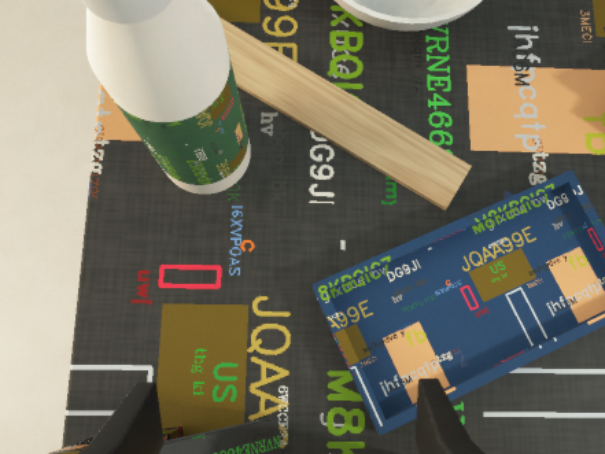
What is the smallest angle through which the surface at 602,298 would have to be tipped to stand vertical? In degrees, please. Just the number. 90
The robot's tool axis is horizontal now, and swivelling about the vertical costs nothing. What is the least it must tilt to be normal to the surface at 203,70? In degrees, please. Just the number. 21
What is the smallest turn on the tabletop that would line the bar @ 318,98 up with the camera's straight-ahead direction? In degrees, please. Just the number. 59
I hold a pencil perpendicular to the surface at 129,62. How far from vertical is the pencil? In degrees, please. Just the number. 68
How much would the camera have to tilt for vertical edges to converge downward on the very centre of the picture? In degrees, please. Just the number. 15
